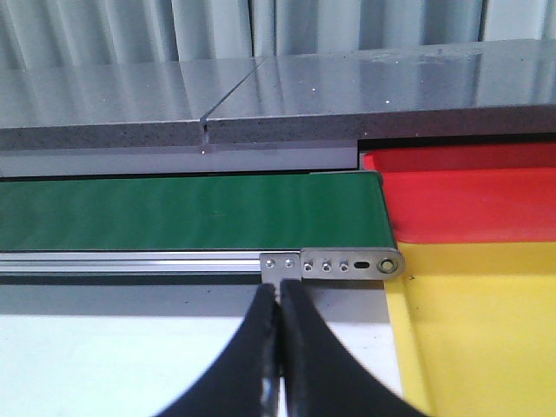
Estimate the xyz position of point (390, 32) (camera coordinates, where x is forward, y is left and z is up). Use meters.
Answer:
(1.164, -0.312, 0.448)

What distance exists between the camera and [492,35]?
3.659ft

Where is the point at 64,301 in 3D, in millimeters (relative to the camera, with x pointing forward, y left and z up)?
(424, 207, -101)

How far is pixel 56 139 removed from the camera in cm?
66.4

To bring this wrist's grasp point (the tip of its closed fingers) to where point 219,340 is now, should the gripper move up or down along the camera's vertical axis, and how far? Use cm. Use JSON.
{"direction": "down", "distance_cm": 8.7}

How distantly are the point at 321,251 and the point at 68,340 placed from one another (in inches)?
9.21

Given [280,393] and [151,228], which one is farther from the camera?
[151,228]

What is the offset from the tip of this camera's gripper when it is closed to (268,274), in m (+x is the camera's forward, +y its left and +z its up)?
(0.236, 0.008, -0.031)

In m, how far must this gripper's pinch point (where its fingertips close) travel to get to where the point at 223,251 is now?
0.24

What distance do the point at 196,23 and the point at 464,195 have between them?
3.009ft

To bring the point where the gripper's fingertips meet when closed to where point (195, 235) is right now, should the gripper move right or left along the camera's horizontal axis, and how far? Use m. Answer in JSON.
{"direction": "left", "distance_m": 0.073}

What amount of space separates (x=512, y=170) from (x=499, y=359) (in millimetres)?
362

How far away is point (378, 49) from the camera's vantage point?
112.7cm

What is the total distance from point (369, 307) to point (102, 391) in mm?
224

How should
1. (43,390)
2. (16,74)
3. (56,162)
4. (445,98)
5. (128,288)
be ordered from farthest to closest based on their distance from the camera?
(16,74)
(56,162)
(445,98)
(128,288)
(43,390)

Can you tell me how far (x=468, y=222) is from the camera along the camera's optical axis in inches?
19.13

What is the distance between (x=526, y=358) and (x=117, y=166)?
59.8 cm

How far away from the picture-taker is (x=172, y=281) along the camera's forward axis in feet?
1.43

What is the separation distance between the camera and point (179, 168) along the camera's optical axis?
26.64 inches

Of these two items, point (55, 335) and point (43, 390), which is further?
point (55, 335)

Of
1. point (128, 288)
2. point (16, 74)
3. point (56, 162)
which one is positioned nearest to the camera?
point (128, 288)

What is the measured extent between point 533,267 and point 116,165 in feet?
1.91

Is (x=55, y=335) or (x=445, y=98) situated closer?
(x=55, y=335)

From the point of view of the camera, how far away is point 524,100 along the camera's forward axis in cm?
57.4

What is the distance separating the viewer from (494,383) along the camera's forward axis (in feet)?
0.97

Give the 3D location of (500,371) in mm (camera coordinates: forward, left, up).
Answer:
(304, -159, -122)

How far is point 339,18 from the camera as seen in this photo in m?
1.14
